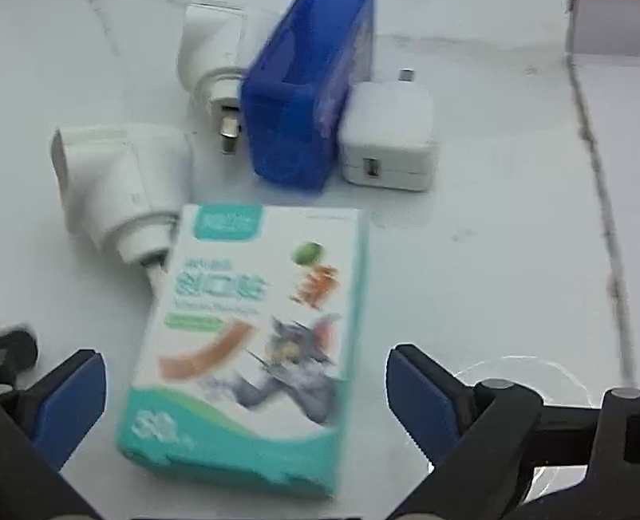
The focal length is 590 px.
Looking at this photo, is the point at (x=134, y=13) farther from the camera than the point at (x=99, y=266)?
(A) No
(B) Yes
B
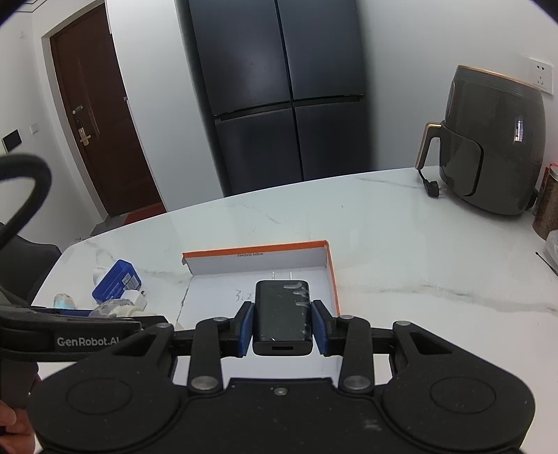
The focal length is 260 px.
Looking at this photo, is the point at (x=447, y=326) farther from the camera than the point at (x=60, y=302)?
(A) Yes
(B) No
B
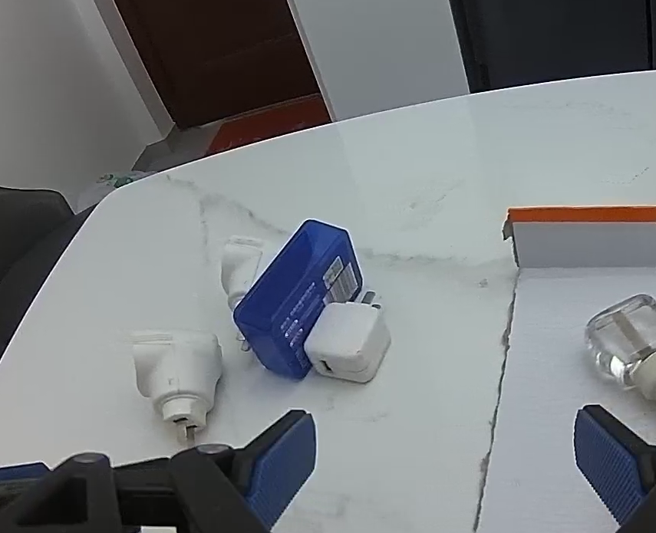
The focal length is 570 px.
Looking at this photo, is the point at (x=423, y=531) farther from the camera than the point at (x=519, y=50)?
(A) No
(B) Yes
A
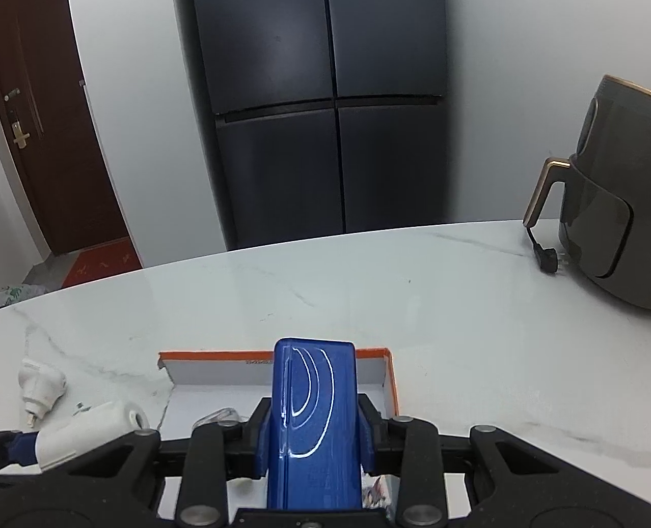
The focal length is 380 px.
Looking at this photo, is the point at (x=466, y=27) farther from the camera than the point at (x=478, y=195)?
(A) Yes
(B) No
B
